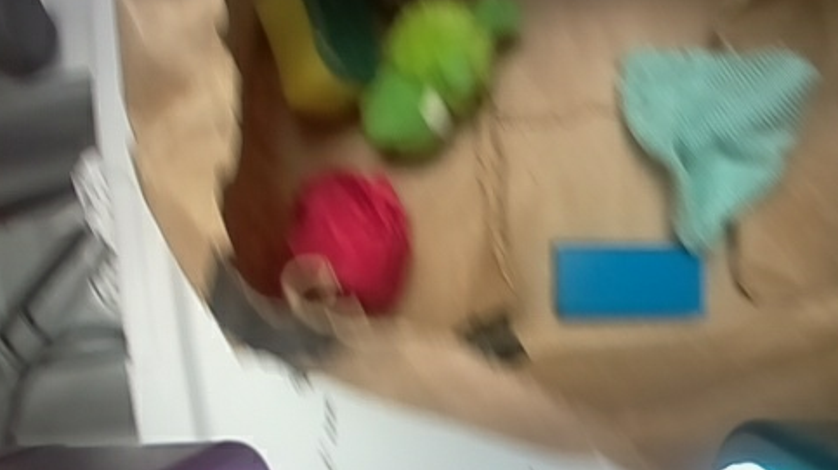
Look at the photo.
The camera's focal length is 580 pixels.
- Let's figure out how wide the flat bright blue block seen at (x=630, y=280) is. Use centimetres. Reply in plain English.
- The span of the flat bright blue block seen at (x=630, y=280) from edge to edge is 3.1 centimetres.
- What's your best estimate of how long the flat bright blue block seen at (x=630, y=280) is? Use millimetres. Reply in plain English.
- Taking its longest dimension, the flat bright blue block seen at (x=630, y=280) measures about 62 millimetres.
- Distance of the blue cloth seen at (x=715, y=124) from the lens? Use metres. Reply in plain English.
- Along the camera's viewing axis, the blue cloth seen at (x=715, y=124) is 0.225 metres out.
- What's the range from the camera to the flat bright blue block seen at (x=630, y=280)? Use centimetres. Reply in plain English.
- In camera coordinates, the flat bright blue block seen at (x=630, y=280) has a depth of 23.7 centimetres.
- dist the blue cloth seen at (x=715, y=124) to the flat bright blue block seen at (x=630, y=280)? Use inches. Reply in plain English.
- A straight line from the blue cloth seen at (x=715, y=124) to the flat bright blue block seen at (x=630, y=280) would be 2.8 inches long.
